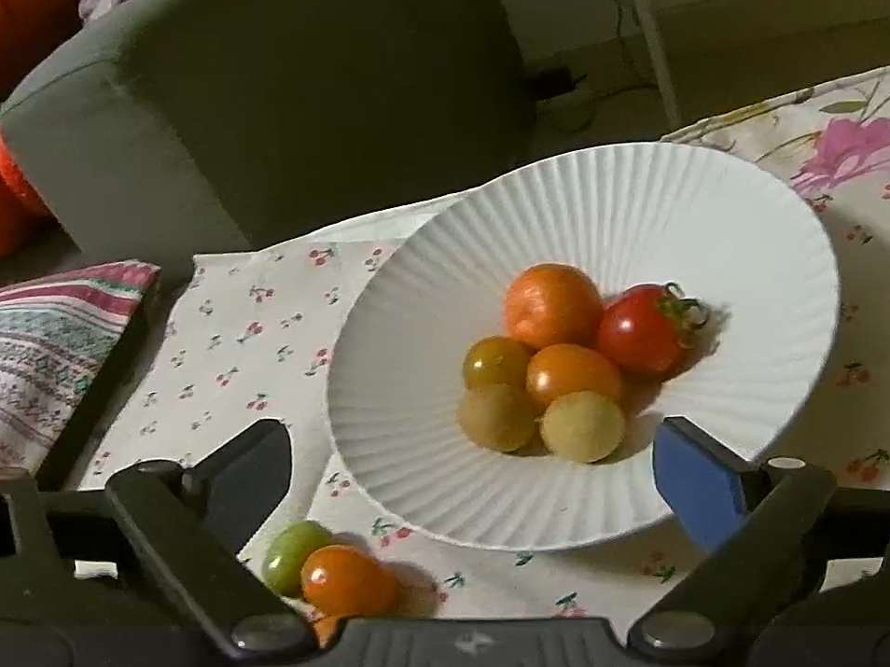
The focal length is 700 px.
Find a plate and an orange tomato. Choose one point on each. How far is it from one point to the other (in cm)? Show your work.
Plate: at (702, 220), depth ≈ 29.6 cm
Orange tomato: at (551, 304), depth ≈ 27.5 cm
Offset in the image plane ≈ 7.9 cm
Depth offset = 29.6 − 27.5 = 2.1 cm
Straight-line distance = √(offset in the image plane² + depth offset²) = √(7.9² + 2.1²) = 8.2 cm
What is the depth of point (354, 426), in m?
0.271
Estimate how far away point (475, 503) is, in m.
0.230
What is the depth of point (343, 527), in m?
0.278
